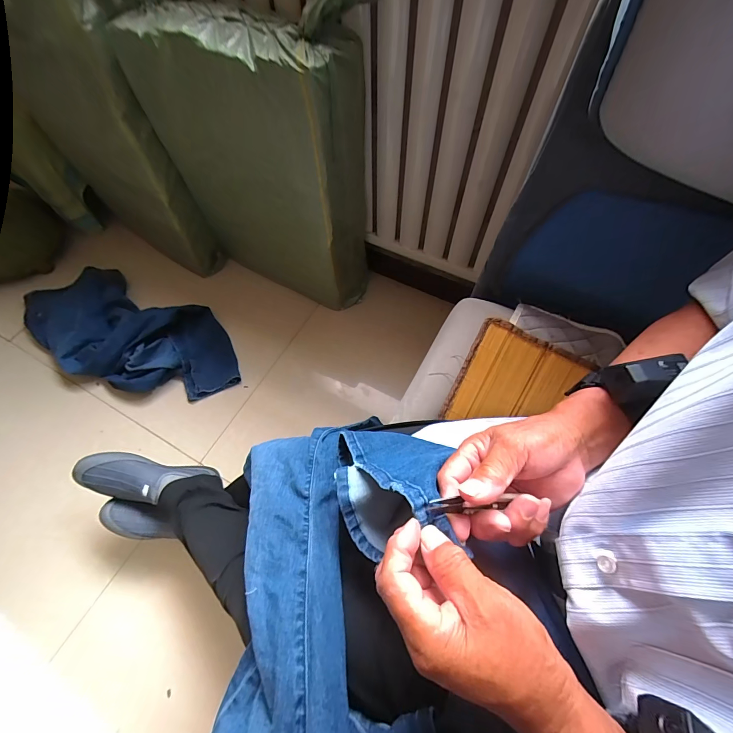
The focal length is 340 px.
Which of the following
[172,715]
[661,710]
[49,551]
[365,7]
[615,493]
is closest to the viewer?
[661,710]

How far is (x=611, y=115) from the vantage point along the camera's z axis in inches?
13.64

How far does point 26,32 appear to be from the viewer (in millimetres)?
675

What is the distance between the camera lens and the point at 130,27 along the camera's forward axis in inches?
25.69

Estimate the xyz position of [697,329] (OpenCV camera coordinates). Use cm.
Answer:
(31.2, -3.5, 32.4)

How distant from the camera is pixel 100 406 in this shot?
1016 millimetres

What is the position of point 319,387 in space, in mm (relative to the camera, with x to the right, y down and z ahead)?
(-145, 64, 1062)

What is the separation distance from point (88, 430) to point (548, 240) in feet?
4.04

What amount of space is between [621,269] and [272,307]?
993 millimetres

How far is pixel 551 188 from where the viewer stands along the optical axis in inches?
18.67

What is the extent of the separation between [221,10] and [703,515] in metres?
0.97

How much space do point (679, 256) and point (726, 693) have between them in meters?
0.53

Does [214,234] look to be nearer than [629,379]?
No

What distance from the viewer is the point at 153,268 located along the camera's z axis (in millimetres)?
1325

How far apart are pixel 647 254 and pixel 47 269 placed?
179.9 centimetres

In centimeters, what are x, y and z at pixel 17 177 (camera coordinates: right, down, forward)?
(-118.1, -64.0, 116.5)

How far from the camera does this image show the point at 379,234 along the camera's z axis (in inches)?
41.48

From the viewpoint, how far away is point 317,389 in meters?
1.06

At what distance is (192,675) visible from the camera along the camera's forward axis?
0.73 metres

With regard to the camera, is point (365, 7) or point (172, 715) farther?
point (172, 715)

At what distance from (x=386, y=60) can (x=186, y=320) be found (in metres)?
0.87

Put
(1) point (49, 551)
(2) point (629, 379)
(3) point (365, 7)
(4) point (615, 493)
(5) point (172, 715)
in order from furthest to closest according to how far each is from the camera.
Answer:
(1) point (49, 551)
(5) point (172, 715)
(3) point (365, 7)
(2) point (629, 379)
(4) point (615, 493)
